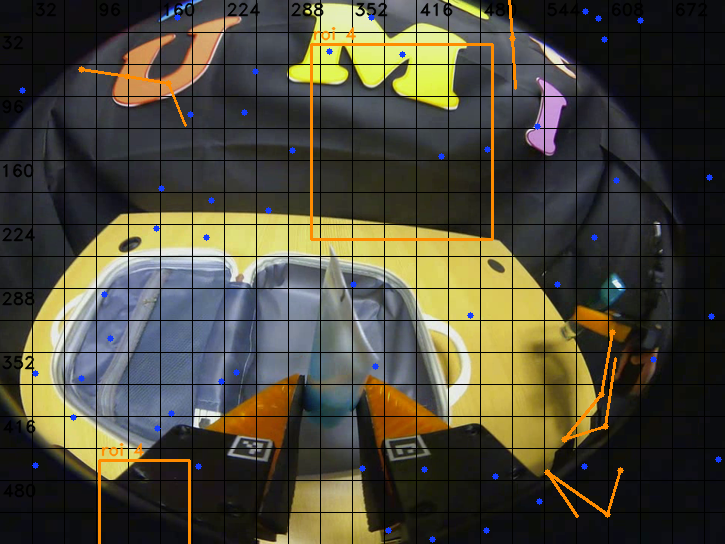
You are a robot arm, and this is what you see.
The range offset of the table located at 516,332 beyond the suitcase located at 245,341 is 174 mm.
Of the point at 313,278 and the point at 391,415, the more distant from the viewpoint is the point at 313,278.
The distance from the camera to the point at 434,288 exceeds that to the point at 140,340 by 253 mm.
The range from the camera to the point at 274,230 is 441 mm.
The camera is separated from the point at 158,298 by 208 mm.
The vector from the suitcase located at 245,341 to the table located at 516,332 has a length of 443 mm.
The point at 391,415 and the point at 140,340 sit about 256 mm from each other.
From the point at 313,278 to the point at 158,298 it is 206 mm.
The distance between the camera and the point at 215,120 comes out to 295 mm.
